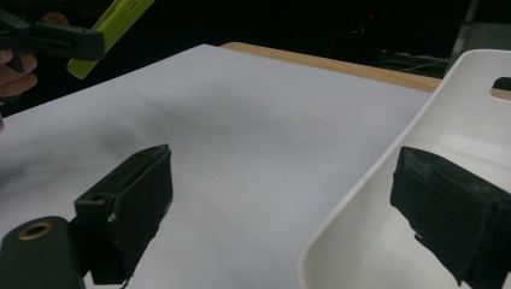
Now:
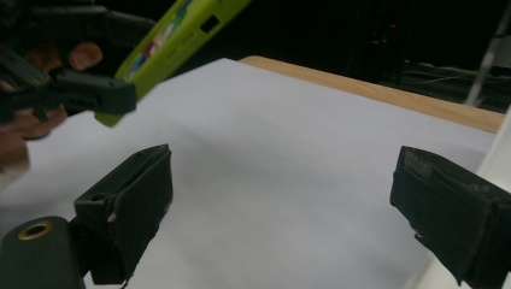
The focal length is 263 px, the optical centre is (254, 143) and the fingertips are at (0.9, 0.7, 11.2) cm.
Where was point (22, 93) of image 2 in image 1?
[5, 36]
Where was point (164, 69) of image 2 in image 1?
[127, 20]
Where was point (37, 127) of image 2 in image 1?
[12, 85]
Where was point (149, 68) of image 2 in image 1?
[114, 18]
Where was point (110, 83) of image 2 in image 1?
[82, 31]
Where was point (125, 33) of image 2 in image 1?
[91, 3]
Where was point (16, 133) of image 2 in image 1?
out of view
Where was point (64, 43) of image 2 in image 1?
[36, 9]
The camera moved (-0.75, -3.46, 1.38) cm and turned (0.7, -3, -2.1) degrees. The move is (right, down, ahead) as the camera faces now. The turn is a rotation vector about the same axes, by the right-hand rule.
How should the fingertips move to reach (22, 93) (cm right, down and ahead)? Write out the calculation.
Match in image 1: (5, 36)
Lens distortion: small
Corrected for the turn = (5, 36) rotated by (-0.7, 3, 2.1) degrees = (35, 36)
Shift in y = 36 - 93 = -57 px
Pixels from centre = 36 - 143 = -107 px
Depth = (focal length * move down - pixels from centre * move ahead) / shift = (263 * (-3.46) - (-107) * 1.38) / (-57) = (-909.98 - (-147.66)) / (-57) = -762.32 / (-57) = 13.4 cm
Right of the camera ≈ -12.0 cm
Down from the camera ≈ -2.6 cm
From the fingertips = (right, down, depth) - fingertips = (-12.0, -2.6, 13.4) - (0.9, 0.7, 11.2) = (-12.9, -3.3, 2.2) cm
If I closed now, would that point be between the fingertips? no
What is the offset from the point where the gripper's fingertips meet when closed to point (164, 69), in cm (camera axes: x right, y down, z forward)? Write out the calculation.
Match in image 1: (127, 20)
Lens distortion: small
Corrected for the turn = (127, 20) rotated by (-0.7, 3, 2.1) degrees = (149, 22)
Shift in y = 22 - 69 = -47 px
Pixels from centre = 22 - 143 = -121 px
Depth = (focal length * move down - pixels from centre * move ahead) / shift = (263 * (-3.46) - (-121) * 1.38) / (-47) = (-909.98 - (-166.98)) / (-47) = -743 / (-47) = 15.8 cm
Right of the camera = (x - centre x) * depth / focal length = (164 - 254) * 15.8 / 263 = -5.4 cm
Down from the camera = (y - centre y) * depth / focal length = (69 - 143) * 15.8 / 263 = -4.4 cm
From the fingertips = (right, down, depth) - fingertips = (-5.4, -4.4, 15.8) - (0.9, 0.7, 11.2) = (-6.3, -5.1, 4.6) cm
If I closed now, would that point be between the fingertips? no
